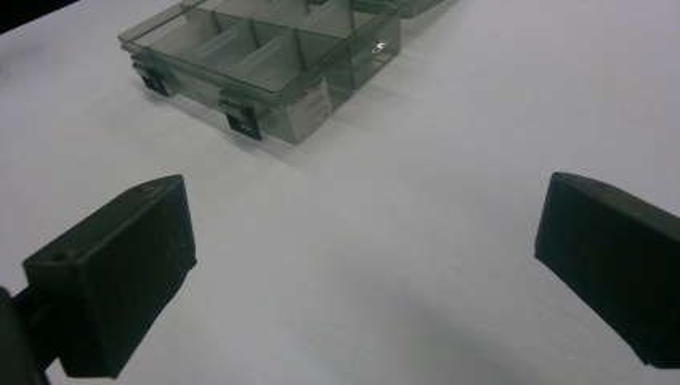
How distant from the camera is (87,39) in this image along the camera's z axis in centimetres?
41.3

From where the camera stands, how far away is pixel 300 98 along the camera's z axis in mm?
201

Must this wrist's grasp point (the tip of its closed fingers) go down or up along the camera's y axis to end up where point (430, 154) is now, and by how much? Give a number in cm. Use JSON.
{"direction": "up", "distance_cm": 3.0}

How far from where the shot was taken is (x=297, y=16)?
29.8 cm

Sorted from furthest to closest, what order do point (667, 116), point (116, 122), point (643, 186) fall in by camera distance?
point (116, 122) > point (667, 116) > point (643, 186)

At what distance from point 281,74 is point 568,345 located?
0.22m

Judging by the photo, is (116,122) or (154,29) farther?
(154,29)

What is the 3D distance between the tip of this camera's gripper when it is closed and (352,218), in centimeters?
6.7

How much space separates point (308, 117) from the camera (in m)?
0.22

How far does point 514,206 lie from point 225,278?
14.4 centimetres

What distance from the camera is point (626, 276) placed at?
68 mm

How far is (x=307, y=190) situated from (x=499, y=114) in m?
0.12

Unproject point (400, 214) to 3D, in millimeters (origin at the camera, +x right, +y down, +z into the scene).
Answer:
(31, 10, 176)

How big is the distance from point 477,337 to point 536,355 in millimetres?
21

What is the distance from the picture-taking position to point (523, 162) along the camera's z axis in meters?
0.18

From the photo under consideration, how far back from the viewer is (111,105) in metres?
0.30

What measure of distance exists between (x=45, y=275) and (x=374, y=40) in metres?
0.23

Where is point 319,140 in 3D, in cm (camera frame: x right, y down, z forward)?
(-1.2, -3.4, 22.3)

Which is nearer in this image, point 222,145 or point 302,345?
point 302,345

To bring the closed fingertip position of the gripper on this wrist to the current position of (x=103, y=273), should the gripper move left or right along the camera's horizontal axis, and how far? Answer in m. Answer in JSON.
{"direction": "left", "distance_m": 0.048}

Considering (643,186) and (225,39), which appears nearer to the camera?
(643,186)

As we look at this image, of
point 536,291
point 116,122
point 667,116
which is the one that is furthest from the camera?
point 116,122

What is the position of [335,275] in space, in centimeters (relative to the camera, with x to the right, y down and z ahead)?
(-0.1, 3.8, 16.1)

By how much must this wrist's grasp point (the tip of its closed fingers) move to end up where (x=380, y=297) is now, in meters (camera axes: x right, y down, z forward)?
(0.009, 0.037, 0.037)

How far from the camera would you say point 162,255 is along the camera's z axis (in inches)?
2.90

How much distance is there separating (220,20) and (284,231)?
0.21 m

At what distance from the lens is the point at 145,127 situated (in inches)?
10.48
